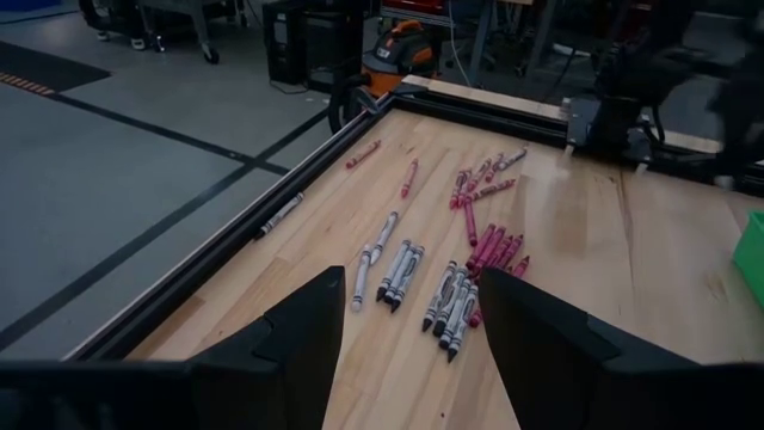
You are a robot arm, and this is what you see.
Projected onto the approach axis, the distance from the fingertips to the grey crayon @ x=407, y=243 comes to 28.7 centimeters.
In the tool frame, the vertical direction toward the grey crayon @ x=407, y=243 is down.
